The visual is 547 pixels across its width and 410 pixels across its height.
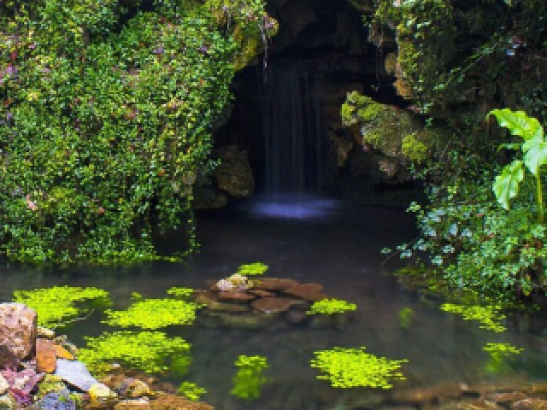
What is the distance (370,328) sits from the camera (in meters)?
7.27

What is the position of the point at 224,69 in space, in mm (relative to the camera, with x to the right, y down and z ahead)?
(-829, -2286, 10297)

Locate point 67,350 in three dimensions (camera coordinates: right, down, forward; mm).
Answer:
(-2091, 1483, 6207)

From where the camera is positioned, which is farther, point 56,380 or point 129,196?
point 129,196

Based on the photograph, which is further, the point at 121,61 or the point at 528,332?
the point at 121,61

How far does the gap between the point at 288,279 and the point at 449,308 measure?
2.39 meters

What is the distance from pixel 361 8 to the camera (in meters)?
10.7

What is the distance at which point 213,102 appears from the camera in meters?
10.4

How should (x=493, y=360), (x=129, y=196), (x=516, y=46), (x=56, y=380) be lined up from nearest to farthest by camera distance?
(x=56, y=380) → (x=493, y=360) → (x=516, y=46) → (x=129, y=196)

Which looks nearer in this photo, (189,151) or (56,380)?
(56,380)

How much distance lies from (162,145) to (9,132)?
2492 mm

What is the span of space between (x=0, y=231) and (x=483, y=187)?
7.62m

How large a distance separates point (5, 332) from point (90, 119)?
17.5 ft

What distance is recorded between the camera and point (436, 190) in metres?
9.37

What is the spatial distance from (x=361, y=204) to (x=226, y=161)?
146 inches

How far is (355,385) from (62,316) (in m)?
3.75

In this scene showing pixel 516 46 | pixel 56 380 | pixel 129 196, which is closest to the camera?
pixel 56 380

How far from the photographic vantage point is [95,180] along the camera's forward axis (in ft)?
32.7

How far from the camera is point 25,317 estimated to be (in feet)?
17.9

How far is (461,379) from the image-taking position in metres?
5.97

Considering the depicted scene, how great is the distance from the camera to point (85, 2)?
1016 centimetres

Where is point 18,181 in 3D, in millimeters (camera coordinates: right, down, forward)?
(-4077, -376, 9750)

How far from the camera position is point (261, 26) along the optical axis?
10.5 metres
